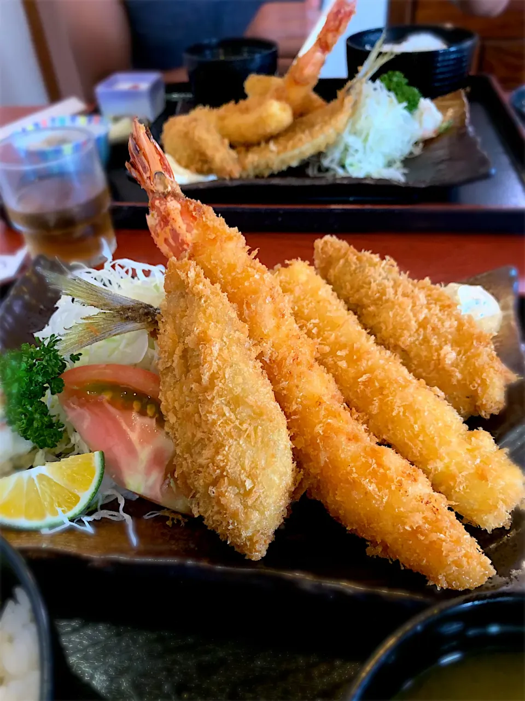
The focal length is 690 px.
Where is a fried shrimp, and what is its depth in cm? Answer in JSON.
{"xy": [313, 394], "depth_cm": 27.3}
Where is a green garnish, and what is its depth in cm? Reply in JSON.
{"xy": [401, 89], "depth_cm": 46.9}
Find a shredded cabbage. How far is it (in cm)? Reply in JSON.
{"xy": [374, 138], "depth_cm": 44.7}
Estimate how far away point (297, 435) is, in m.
0.27
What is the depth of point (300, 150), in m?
0.43
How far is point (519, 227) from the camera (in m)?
0.39
